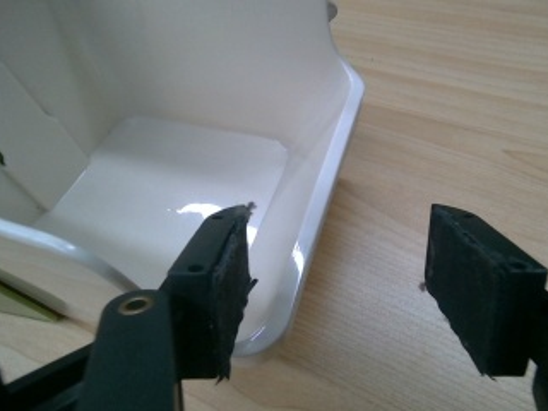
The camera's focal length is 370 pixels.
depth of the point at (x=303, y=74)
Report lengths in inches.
7.3 inches
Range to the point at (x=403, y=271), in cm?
17.0 centimeters
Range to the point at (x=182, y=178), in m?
0.220 meters
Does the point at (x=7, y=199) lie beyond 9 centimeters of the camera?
yes
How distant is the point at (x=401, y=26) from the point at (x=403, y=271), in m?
0.212 meters
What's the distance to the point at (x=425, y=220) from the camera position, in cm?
18.4 centimeters
